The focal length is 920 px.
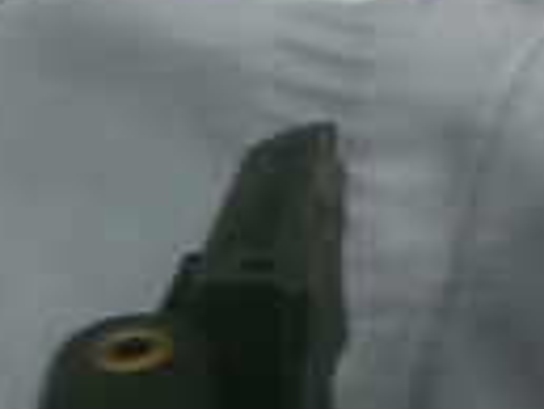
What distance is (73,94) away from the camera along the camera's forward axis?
22.1 cm

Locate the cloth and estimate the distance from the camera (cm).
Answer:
(23, 128), 22.6 cm

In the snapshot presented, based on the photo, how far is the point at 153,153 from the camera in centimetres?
21.3

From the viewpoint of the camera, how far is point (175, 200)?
210 millimetres

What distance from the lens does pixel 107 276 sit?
0.214 m

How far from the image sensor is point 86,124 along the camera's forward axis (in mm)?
220

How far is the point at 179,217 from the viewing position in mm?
209

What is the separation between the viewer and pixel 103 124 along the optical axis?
218 mm

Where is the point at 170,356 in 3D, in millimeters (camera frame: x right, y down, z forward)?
(-7, 12, 72)

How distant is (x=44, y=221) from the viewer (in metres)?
0.222
